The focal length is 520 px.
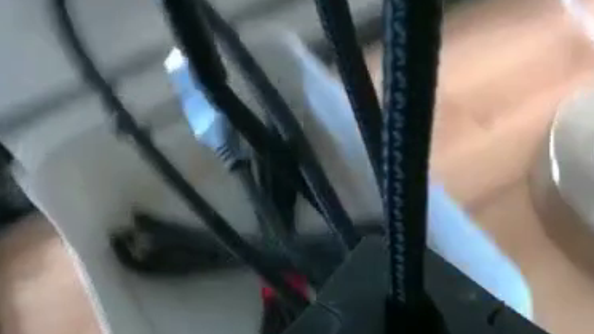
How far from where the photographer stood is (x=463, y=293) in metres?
0.076

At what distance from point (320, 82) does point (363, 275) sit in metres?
0.178

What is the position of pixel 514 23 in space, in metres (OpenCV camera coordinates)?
(0.154, -0.101, 0.351)

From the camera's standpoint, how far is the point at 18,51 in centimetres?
181.8

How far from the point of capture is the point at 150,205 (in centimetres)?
30.0

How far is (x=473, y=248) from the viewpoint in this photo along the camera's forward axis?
187mm

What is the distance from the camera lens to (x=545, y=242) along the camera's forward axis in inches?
10.32

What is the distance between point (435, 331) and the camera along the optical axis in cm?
7.2

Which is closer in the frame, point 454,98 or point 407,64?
point 407,64

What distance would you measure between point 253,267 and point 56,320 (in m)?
0.111

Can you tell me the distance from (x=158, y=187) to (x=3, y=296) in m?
0.102

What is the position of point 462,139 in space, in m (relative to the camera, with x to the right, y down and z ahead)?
(0.101, -0.016, 0.306)

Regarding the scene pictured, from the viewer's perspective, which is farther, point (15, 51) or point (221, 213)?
point (15, 51)

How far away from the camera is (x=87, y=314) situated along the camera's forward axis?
28.3cm

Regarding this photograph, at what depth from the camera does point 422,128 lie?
0.065 metres

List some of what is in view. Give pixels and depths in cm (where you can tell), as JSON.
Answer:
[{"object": "black braided cable", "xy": [406, 119]}, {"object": "white bin", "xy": [150, 198], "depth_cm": 29.9}]

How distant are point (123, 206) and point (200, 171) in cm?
4.6

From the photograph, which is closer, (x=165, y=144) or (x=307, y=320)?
(x=307, y=320)
